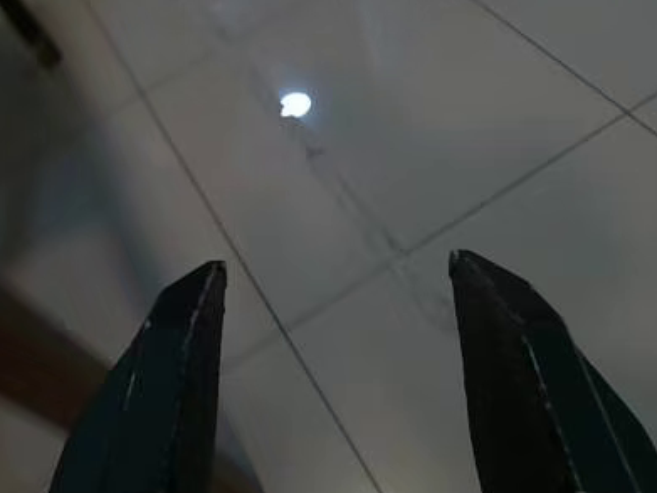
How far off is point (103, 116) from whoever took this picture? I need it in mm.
Roughly 1080 millimeters

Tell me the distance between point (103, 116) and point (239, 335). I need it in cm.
Roughly 48.0 centimeters

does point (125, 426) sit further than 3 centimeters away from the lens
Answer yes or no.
Yes

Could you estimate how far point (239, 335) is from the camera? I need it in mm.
Roughly 825 millimeters

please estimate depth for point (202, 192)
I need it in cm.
Roughly 94.8 centimeters

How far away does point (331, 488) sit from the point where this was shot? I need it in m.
Roughly 0.715 meters

